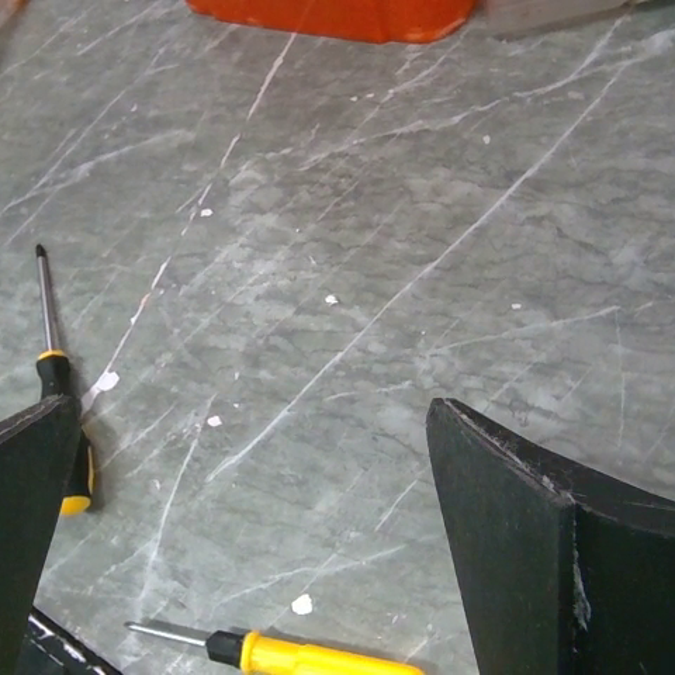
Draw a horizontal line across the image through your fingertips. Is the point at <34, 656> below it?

yes

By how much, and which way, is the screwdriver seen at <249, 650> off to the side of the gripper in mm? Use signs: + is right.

-6

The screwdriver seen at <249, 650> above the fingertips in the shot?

no

